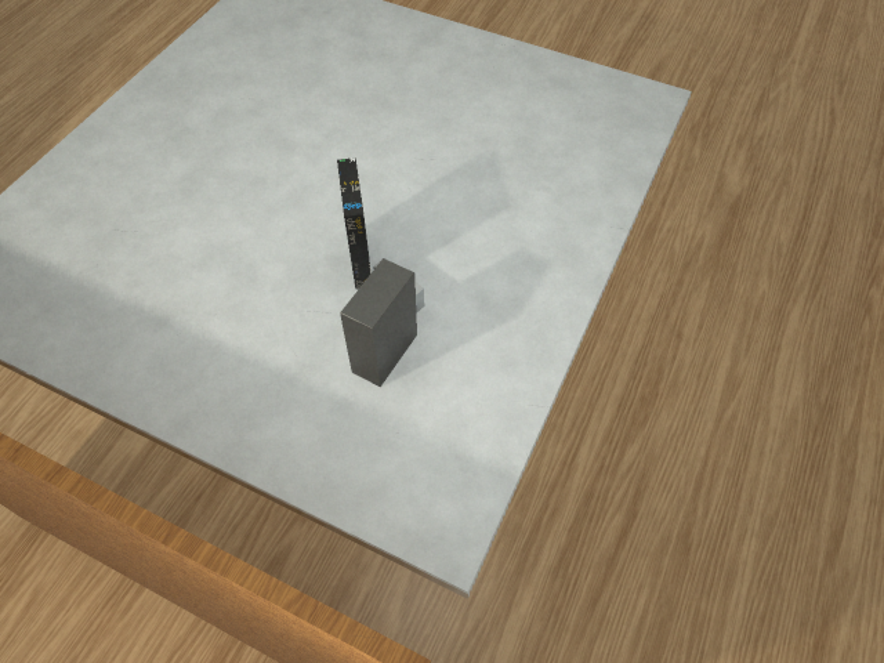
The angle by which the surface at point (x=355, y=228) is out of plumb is 0°.
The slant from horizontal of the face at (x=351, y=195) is 0°.
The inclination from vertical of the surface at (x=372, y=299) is 90°.
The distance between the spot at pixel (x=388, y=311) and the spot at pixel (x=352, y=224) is 16.3 cm.
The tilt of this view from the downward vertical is 33°.
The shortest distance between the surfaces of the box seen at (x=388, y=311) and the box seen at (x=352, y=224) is 7.5 cm.
